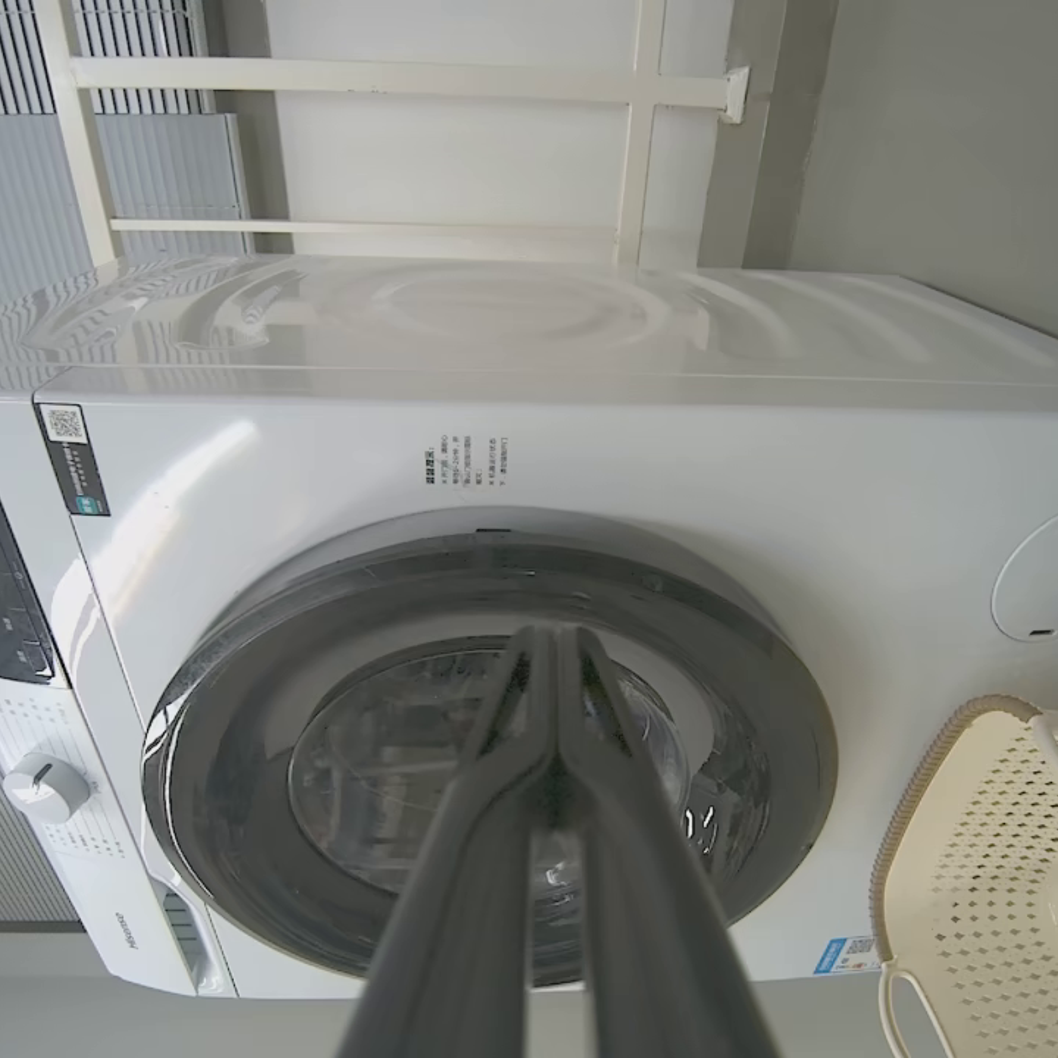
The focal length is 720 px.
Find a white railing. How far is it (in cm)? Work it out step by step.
Position in the image: (635, 90)
Endpoints: (63, 132), (651, 132)
Size in pixels = 651 - 63 = 588 px
Actual size ~ 78.4 cm
Distance from the camera = focal length * actual size / size in pixels = 720 * 78.4 / 588 = 96.0 cm
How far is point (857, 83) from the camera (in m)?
0.848
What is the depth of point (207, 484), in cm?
38.7
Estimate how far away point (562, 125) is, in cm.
100.2
